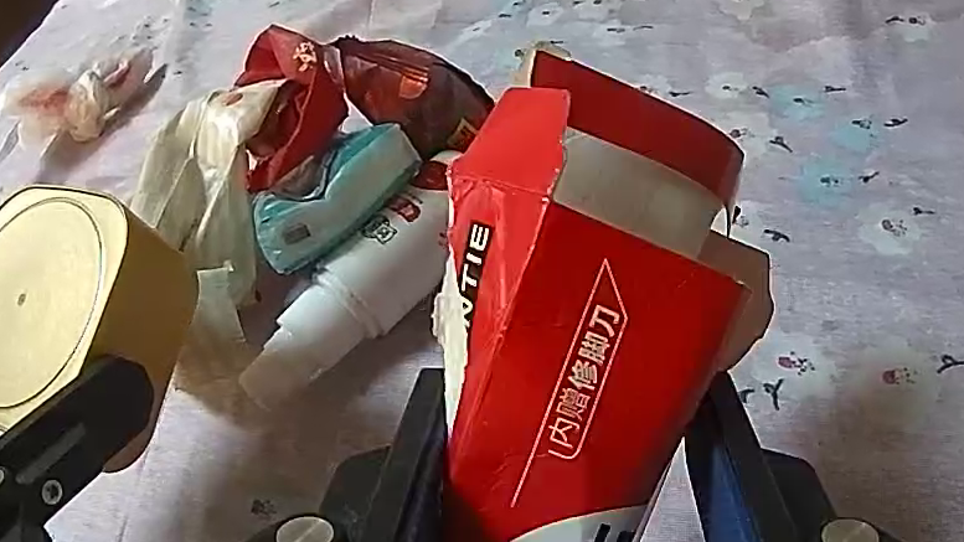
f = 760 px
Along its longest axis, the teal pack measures 5.6cm.
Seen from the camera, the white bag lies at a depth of 24.5cm.
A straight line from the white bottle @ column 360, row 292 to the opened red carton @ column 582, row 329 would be 13.3cm long.
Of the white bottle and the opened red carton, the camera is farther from the white bottle.
